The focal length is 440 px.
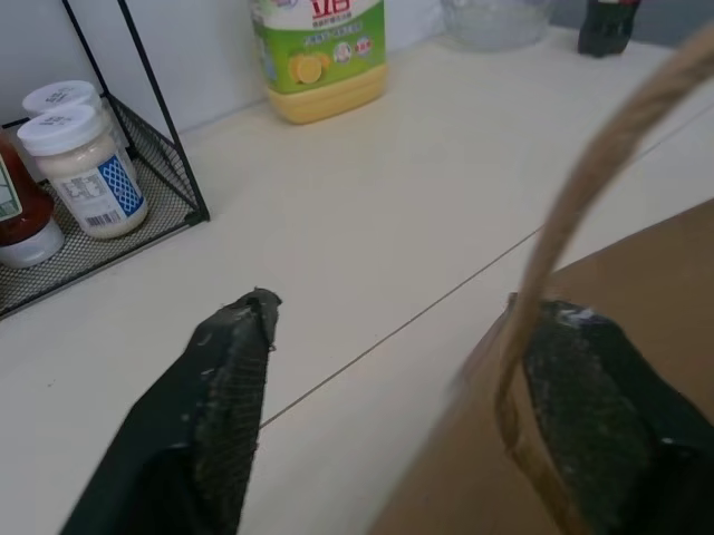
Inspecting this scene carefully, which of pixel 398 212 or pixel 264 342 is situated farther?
pixel 398 212

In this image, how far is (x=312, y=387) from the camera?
0.847 ft

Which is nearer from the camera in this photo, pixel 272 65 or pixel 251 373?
pixel 251 373

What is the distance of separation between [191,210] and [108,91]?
171 millimetres

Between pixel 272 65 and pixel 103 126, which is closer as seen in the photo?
pixel 103 126

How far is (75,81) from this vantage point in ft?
1.238

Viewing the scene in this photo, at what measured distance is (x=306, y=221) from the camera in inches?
14.69

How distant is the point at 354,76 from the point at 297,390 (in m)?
0.368

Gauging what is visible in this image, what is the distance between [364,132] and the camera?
1.562ft

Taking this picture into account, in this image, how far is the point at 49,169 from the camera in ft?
1.066

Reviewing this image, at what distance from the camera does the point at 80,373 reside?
284 millimetres

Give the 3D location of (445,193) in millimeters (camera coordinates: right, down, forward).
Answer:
(77, -66, 379)

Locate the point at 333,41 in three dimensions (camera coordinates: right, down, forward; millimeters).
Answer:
(-24, -234, 448)

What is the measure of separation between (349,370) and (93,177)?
0.820ft

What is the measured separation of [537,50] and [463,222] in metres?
0.395

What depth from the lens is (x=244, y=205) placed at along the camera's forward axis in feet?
1.308

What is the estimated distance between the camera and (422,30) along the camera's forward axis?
2.132 feet

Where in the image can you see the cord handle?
(541,256)
